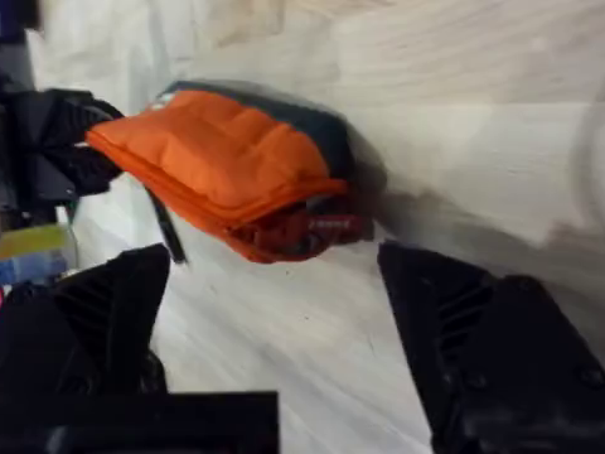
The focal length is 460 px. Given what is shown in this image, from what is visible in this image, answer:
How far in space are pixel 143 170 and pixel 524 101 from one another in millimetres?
194

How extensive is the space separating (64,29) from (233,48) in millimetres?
521

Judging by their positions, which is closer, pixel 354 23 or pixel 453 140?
pixel 453 140

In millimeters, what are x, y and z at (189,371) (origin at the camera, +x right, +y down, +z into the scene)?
(-133, 170, 537)

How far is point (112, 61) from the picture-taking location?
1.767ft

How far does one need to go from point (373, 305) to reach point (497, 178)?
10.4 cm

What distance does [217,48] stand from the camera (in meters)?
0.343

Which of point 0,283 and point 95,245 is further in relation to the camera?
point 0,283

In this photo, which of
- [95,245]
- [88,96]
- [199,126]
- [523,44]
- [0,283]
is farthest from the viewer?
[0,283]

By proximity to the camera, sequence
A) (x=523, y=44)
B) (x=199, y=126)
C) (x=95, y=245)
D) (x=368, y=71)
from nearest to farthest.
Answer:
1. (x=523, y=44)
2. (x=368, y=71)
3. (x=199, y=126)
4. (x=95, y=245)

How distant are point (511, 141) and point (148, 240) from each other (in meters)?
0.469

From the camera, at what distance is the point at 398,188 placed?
0.231 metres

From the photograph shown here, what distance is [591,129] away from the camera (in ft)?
0.527

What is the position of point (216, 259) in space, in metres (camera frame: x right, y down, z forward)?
(-0.079, 0.029, 0.414)

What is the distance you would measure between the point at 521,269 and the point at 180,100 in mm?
215

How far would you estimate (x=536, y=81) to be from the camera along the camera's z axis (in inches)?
6.74

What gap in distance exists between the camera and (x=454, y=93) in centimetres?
19.7

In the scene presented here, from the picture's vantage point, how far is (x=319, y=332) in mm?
311

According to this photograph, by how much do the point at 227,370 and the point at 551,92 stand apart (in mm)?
372

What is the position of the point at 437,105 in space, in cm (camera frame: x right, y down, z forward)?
(5.9, -5.3, 20.4)

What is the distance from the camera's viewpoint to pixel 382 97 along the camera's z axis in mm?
227

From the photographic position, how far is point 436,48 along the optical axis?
0.654 ft
